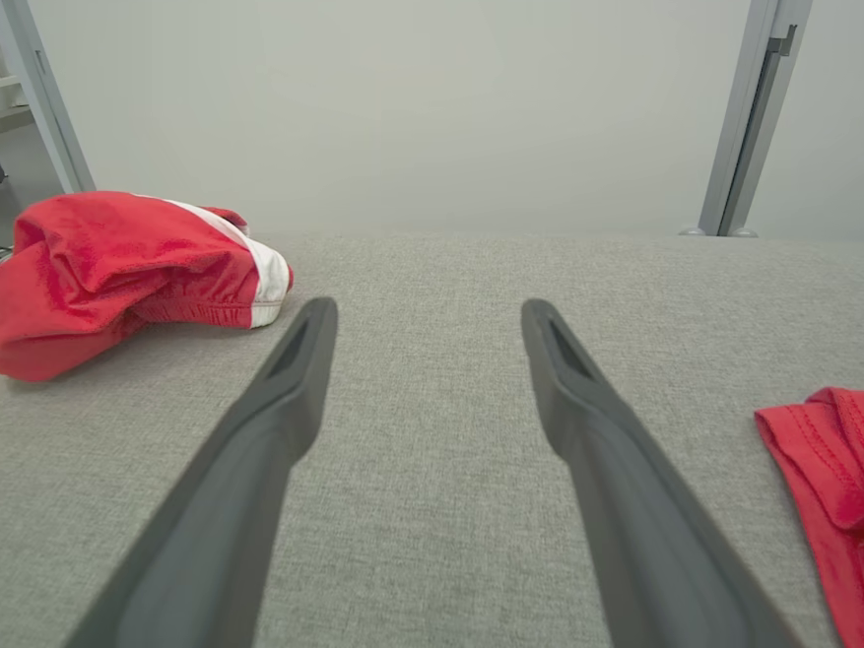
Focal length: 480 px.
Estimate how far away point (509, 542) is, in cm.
17.8
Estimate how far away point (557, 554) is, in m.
0.172
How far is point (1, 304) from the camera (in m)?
0.241
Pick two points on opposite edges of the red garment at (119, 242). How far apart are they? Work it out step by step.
Physical size: about 8.3 cm
Edge pixels: (107, 191), (141, 327)
Size in pixels = sqrt((141 - 107)^2 + (327 - 191)^2) = 140 px
